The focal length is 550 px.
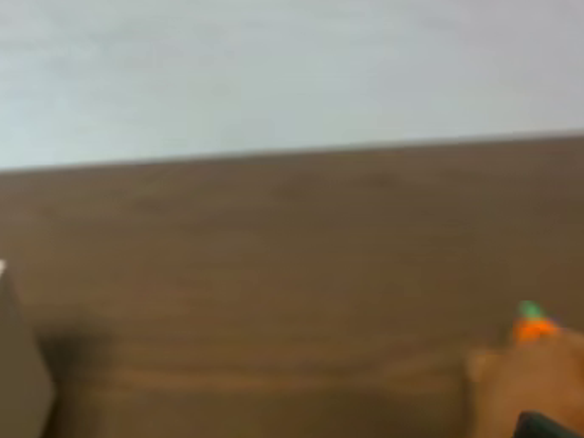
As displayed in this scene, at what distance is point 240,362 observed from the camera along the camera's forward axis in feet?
1.138

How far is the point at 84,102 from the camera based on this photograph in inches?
22.53

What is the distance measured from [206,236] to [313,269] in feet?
0.339

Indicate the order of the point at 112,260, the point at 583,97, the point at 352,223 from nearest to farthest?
the point at 112,260
the point at 352,223
the point at 583,97

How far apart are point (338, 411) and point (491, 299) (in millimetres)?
146

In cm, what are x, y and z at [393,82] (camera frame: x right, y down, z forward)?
(10.0, -13.8, 58.0)

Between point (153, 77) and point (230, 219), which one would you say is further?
point (153, 77)

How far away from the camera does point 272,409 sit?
314 millimetres

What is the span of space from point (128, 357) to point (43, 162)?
0.346 meters

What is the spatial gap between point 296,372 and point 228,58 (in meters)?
0.343

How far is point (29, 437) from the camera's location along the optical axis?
28.1 centimetres

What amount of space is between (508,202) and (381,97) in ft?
0.557

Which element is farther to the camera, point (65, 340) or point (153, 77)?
point (153, 77)

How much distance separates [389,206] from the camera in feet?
1.664

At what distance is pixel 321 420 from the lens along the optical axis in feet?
1.006

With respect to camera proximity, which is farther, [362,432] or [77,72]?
[77,72]

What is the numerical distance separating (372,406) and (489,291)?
0.454 ft

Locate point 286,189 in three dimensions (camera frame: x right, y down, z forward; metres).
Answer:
(-0.007, -0.028, 0.540)

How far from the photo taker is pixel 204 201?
1.729 feet

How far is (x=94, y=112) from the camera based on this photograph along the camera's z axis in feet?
1.901

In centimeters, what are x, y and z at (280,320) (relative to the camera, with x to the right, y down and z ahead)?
(-0.8, 7.0, 38.0)

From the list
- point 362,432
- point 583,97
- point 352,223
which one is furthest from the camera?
point 583,97

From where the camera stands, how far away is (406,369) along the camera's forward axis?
339 mm
